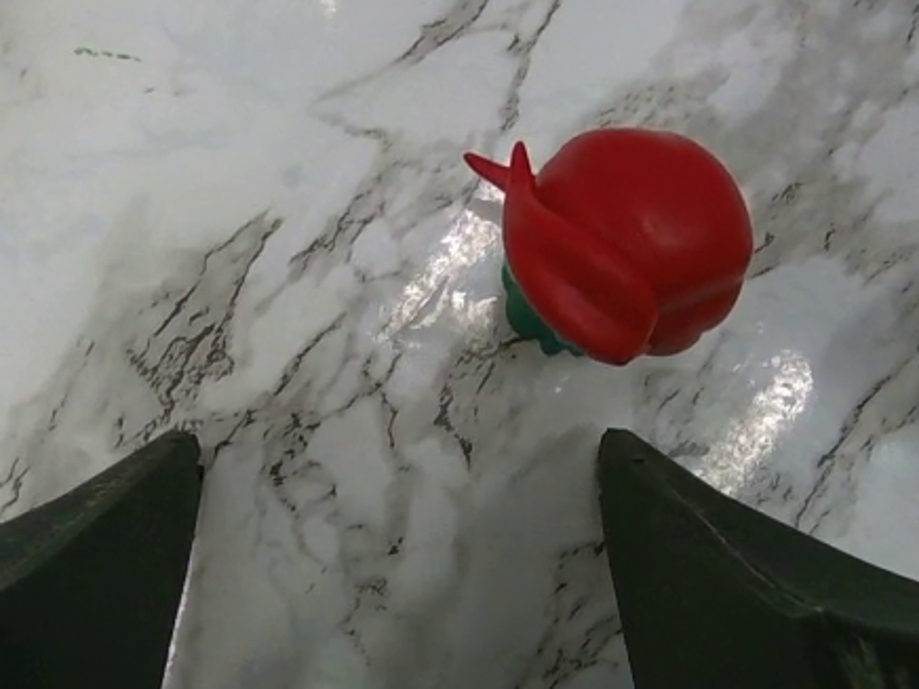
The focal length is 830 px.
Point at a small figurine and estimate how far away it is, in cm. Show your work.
Pixel: (629, 237)
Edge pixels: (504, 267), (748, 217)
Span in pixels = √((748 − 504)² + (267 − 217)²) = 249 px
Physical span ≈ 3.4 cm
Depth = focal length × physical span ÷ span in pixels = 830 × 3.4 ÷ 249 = 11.3 cm
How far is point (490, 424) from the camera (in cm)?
15.4
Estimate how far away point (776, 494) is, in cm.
15.1
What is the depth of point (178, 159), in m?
0.162
